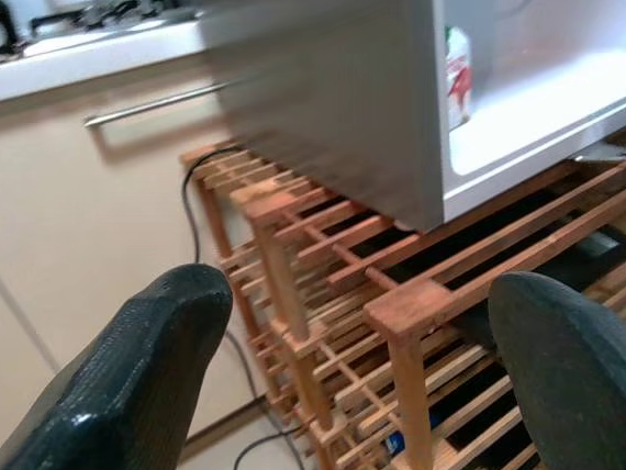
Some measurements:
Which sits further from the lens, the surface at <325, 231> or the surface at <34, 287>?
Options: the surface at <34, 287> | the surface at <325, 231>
the surface at <34, 287>
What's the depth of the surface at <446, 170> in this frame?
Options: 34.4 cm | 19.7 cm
34.4 cm
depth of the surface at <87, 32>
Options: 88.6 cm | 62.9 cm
62.9 cm
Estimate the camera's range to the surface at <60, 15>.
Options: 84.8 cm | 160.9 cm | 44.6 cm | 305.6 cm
84.8 cm
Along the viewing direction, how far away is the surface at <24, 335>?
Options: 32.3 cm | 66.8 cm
66.8 cm
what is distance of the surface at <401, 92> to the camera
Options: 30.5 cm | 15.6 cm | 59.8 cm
30.5 cm
